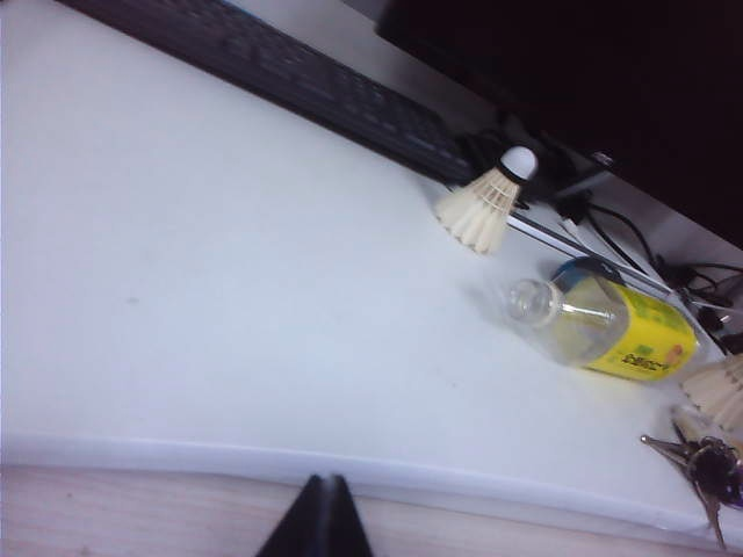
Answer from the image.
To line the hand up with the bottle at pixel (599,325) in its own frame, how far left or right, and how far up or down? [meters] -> Right by 0.152 meters / down by 0.118 meters.
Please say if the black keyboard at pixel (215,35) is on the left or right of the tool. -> Left.
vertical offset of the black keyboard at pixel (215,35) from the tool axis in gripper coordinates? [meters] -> Up by 0.047 meters.
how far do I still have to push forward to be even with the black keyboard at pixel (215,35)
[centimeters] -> 37.3 centimeters.
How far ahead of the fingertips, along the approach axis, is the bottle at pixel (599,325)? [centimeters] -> 23.0 centimeters.
